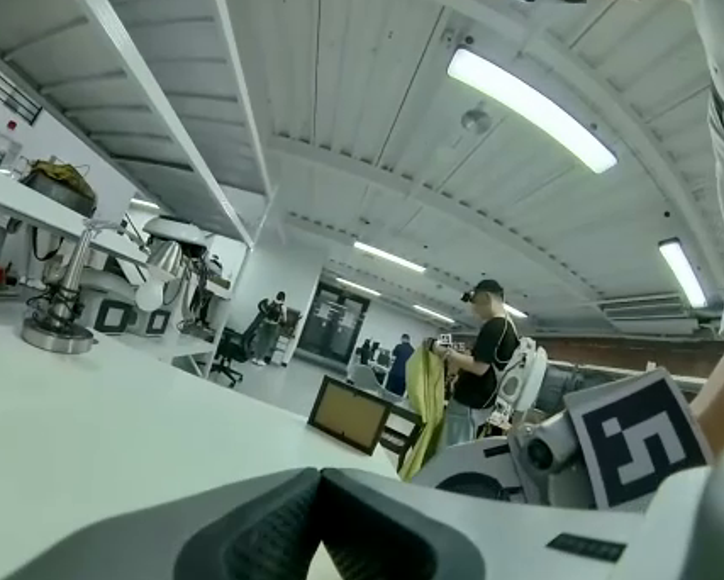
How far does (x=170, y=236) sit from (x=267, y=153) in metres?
2.284

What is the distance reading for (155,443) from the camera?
0.649 feet

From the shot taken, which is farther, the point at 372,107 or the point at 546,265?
the point at 546,265

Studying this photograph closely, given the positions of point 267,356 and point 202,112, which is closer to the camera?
point 202,112

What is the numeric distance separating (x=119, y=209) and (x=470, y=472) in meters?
4.154

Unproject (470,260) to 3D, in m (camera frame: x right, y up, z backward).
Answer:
(1.707, 0.491, -4.045)

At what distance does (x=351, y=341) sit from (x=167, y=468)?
4158 millimetres

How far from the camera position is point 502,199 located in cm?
262.2

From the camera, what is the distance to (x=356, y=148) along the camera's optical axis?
260.7 centimetres

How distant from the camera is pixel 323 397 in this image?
0.487 meters

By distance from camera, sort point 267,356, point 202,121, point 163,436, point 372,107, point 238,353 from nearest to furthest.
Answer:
point 163,436, point 202,121, point 372,107, point 238,353, point 267,356

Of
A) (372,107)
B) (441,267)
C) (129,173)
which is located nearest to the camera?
(129,173)

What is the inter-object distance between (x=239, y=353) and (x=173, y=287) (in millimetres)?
1983

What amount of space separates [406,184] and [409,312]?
7.706 feet

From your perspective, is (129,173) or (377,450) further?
(129,173)

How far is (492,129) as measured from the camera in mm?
1906

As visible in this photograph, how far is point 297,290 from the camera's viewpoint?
169.42 inches

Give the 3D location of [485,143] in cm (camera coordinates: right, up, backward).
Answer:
(107.0, 126.1, -205.9)

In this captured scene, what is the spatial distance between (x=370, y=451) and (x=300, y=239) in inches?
172.68

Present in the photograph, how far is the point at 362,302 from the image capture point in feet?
14.479

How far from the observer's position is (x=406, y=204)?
130.71 inches

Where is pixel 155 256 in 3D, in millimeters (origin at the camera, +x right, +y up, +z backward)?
(-336, 68, -343)

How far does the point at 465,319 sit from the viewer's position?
458.7cm
